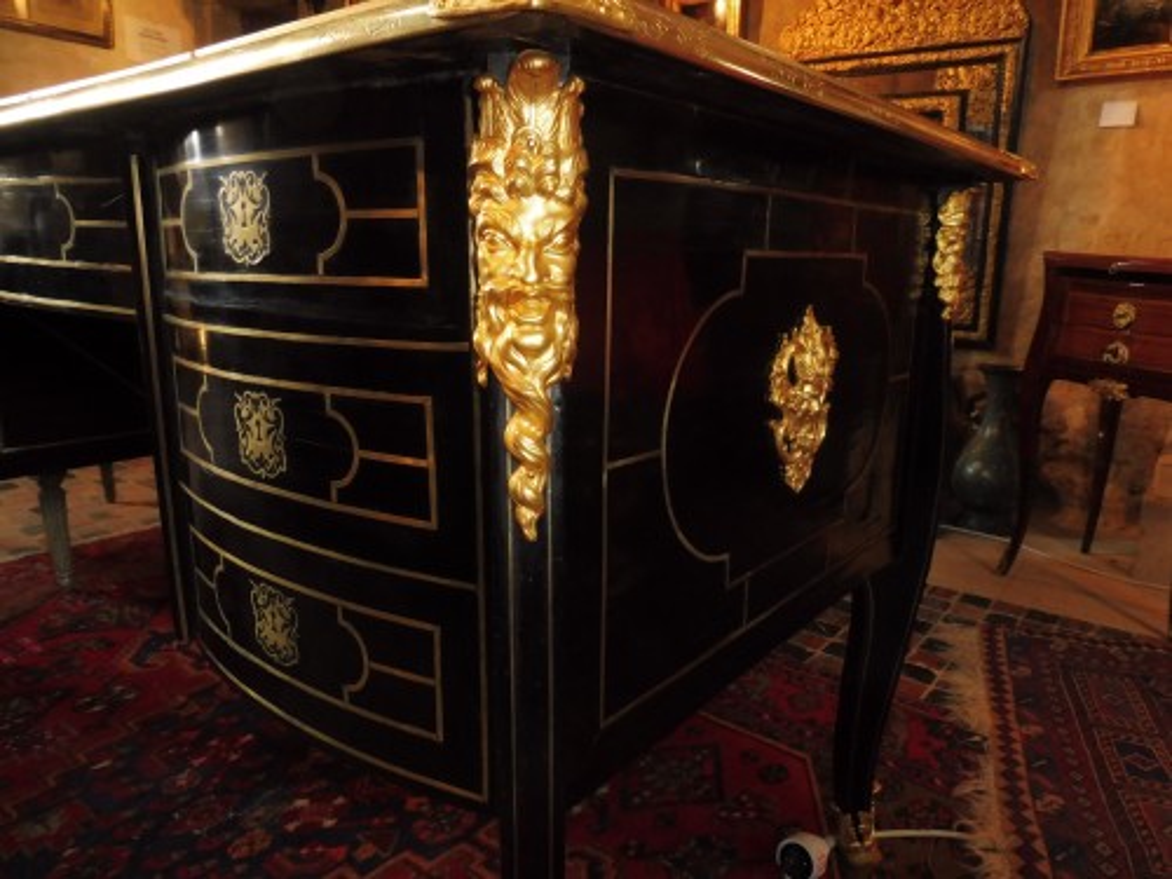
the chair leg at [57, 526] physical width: 4 centimetres
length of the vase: 37 centimetres
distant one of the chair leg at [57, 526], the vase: the vase
